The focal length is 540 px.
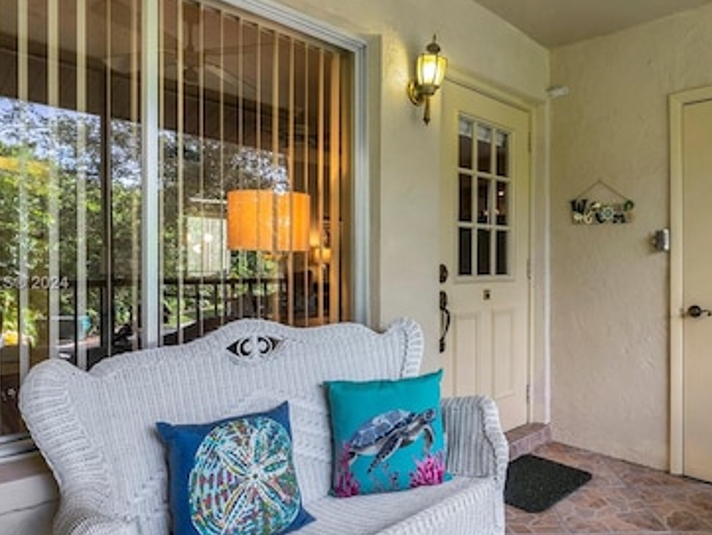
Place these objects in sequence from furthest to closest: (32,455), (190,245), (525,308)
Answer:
(525,308), (190,245), (32,455)

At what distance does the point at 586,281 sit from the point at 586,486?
120 centimetres

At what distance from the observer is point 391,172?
2516 millimetres

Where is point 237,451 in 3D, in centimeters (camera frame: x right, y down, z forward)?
(-32, 52, 160)

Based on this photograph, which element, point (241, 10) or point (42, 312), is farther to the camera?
point (241, 10)

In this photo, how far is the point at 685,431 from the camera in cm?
269

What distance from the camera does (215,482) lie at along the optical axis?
5.06 ft

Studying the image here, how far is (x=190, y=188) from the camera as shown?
213 centimetres

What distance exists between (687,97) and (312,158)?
6.67 feet

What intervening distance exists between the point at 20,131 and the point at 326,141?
3.70 ft

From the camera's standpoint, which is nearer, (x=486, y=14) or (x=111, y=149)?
(x=111, y=149)

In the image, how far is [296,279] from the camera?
7.95ft

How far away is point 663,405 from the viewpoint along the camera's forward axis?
9.13 ft

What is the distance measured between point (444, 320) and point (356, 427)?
1189mm

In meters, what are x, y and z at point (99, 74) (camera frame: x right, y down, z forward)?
(-0.81, -0.63, 1.97)

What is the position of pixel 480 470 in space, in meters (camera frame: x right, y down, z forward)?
(0.46, 0.74, 1.89)

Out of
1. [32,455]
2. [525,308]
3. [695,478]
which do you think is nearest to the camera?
[32,455]

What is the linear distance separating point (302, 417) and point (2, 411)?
855 millimetres

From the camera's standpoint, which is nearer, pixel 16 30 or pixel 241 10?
pixel 16 30

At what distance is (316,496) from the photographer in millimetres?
1847

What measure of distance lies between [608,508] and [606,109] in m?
2.24

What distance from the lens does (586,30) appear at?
3.06m

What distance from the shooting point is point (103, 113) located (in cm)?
198
